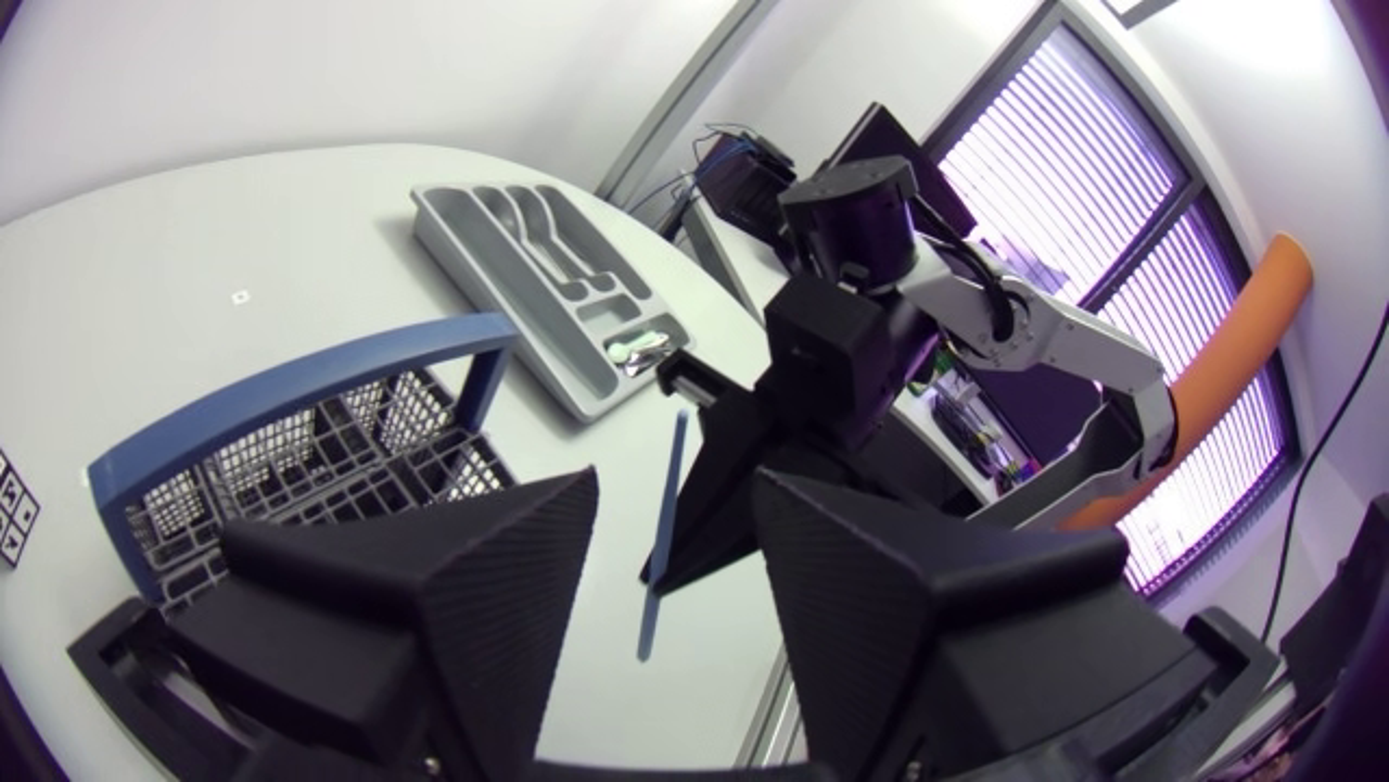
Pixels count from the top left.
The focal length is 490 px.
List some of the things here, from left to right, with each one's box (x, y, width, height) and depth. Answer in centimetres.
- gray cutlery tray: [412, 185, 278, 236]; 63.9 cm
- black computer monitor: [820, 102, 157, 135]; 109.0 cm
- black computer monitor: [968, 365, 132, 100]; 154.2 cm

